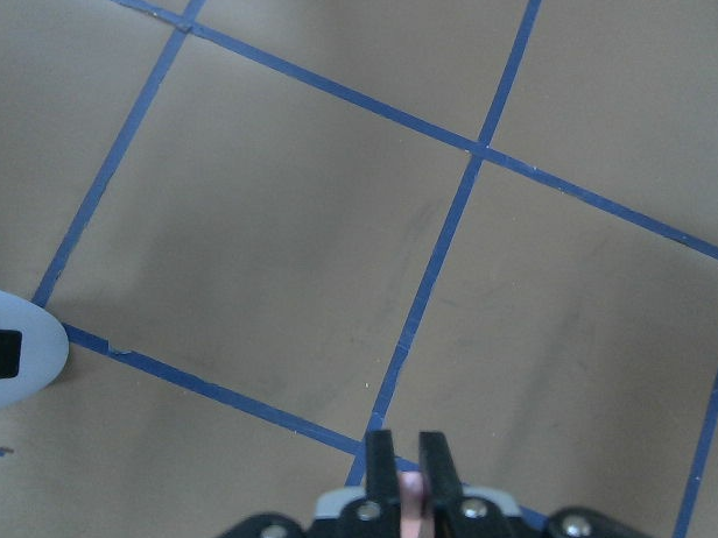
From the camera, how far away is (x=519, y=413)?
1.265ft

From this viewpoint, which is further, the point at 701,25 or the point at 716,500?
the point at 701,25

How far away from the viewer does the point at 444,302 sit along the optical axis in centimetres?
39.3

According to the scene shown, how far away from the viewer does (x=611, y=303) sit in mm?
404

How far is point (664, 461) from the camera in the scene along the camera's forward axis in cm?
39.0

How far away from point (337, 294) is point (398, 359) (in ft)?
0.207

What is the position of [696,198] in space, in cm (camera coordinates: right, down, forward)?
(26.5, -5.6, 42.3)

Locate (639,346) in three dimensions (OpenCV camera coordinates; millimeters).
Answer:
(209, 58, 401)

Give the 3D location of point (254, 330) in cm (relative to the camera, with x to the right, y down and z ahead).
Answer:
(-7.2, 4.3, 37.8)

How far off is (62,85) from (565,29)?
0.387 meters

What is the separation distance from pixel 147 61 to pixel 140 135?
5.7 cm

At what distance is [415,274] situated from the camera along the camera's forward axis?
1.291 ft

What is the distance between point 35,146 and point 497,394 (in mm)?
370

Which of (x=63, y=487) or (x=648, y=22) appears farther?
(x=648, y=22)

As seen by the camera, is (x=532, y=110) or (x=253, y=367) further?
(x=532, y=110)

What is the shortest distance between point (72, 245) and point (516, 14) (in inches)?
14.87

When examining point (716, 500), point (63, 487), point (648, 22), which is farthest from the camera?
point (648, 22)

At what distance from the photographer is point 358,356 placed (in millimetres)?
381

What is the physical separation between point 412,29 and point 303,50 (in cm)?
8.6

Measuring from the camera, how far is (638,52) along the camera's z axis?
0.437 m

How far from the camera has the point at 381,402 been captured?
0.378m

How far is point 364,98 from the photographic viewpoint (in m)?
0.410

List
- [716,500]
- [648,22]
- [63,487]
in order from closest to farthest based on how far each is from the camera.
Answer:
1. [63,487]
2. [716,500]
3. [648,22]
